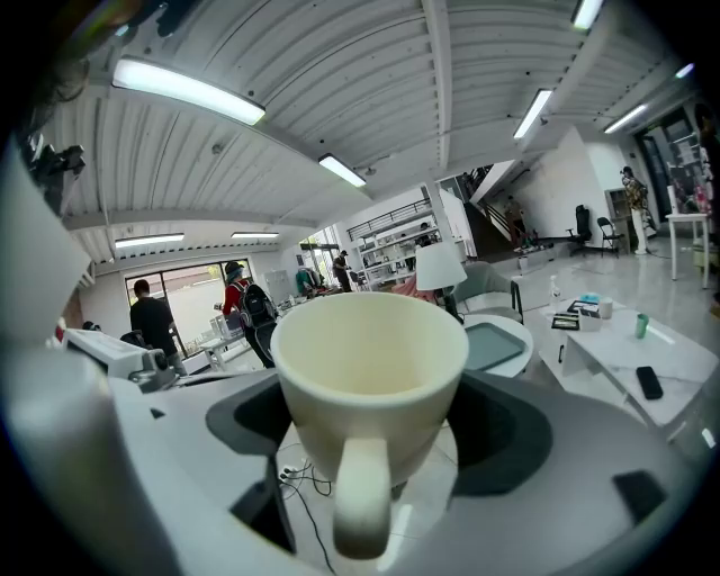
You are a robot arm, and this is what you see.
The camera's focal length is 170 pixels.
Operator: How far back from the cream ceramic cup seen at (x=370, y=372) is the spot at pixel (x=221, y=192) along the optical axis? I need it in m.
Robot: 1.93 meters behind.
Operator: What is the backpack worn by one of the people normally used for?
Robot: Carrying personal belongings.
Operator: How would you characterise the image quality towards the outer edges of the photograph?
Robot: The outer edges are dark and visibly distorted by the wide-angle lens.
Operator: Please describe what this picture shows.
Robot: A wide-angle view from a gripper shows a cream cup in the foreground, with several people, tables and shelves in a bright indoor space behind it.
